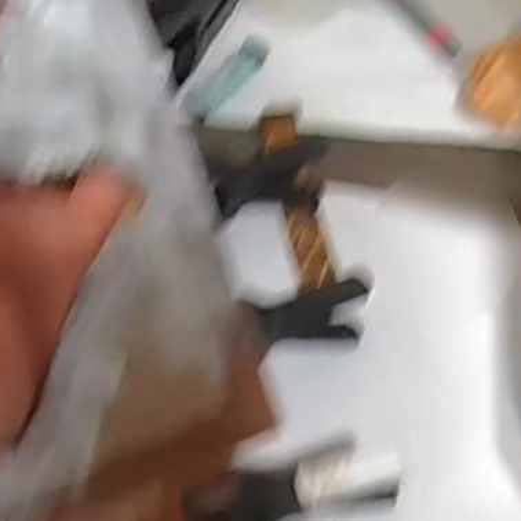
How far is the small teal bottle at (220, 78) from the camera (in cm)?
57.7
